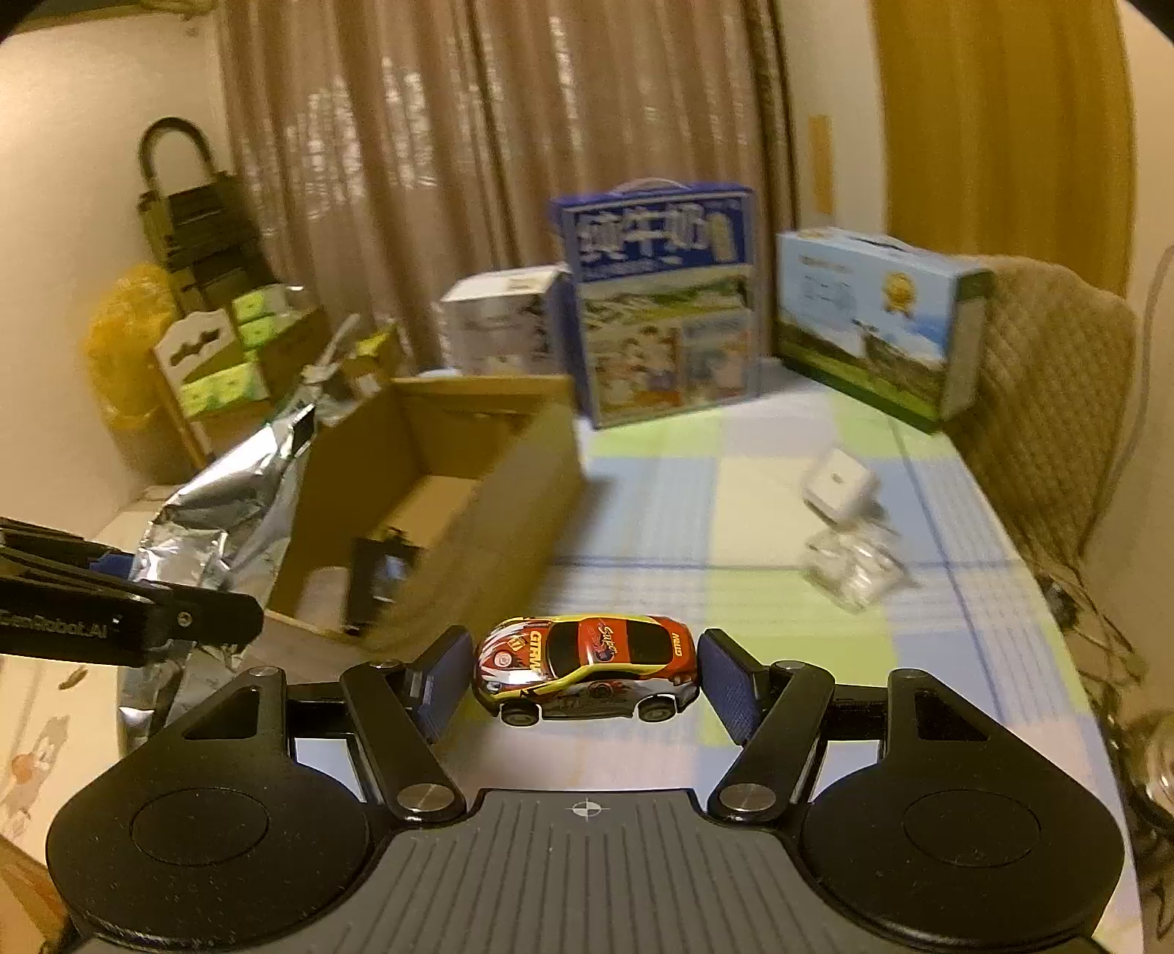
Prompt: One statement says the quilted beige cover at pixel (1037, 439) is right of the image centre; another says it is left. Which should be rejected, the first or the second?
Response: The second

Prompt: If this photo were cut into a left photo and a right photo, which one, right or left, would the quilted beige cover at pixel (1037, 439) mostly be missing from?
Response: Left

